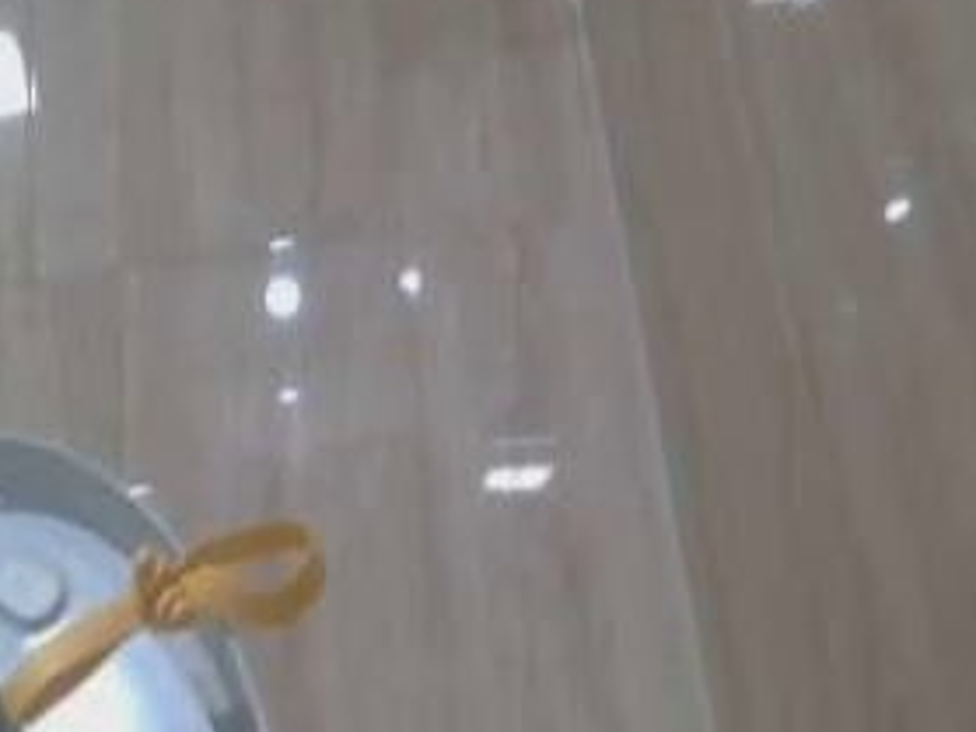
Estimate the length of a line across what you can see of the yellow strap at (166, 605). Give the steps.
True span ≈ 14.8 cm
Edge pixels: (23, 660), (321, 547)
Apparent span = √((321 − 23)² + (660 − 547)²) = 319 px
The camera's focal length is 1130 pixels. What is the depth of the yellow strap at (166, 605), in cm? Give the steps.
Depth = focal length × true span / apparent span = 1130 × 14.8 / 319 = 52.4 cm
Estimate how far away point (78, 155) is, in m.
0.927
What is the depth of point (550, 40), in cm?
97.8
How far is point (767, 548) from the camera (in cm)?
66.7
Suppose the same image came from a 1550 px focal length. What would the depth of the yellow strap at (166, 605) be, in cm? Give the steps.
Depth = focal length × true span / apparent span = 1550 × 14.8 / 319 = 71.9 cm
